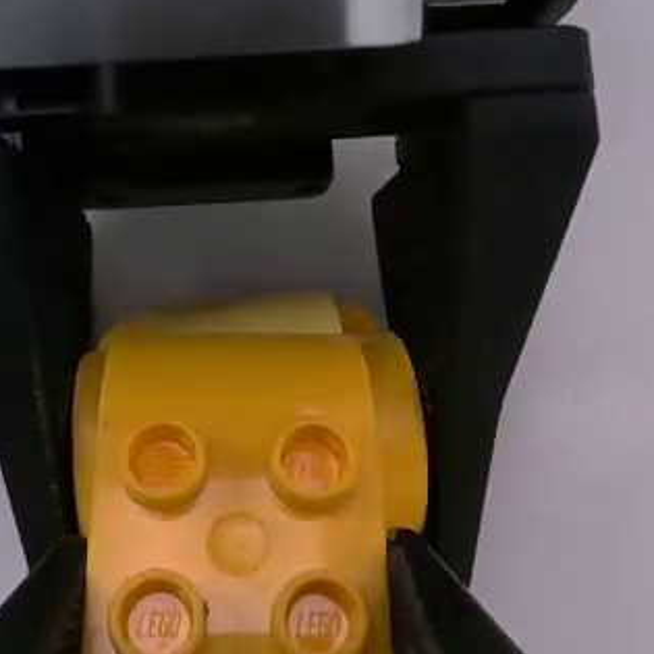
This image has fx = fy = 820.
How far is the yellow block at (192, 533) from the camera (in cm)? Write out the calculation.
Actual span: about 3.2 cm
Edges: (88, 533), (385, 533)
Span in pixels = 385 - 88 = 297 px
Depth = focal length * actual span / span in pixels = 820 * 3.2 / 297 = 8.8 cm
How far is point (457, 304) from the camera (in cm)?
11.2
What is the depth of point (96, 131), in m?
0.114
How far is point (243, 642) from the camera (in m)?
0.081
